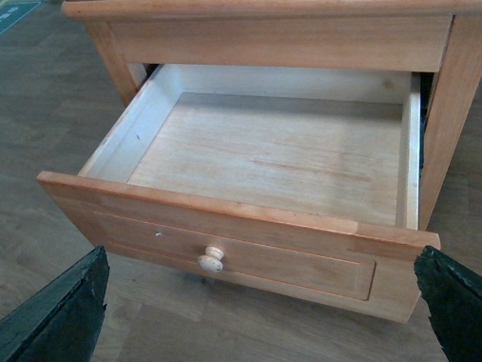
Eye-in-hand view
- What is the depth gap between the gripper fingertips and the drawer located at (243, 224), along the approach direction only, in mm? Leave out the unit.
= 178
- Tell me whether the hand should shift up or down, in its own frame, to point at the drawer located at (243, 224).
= down
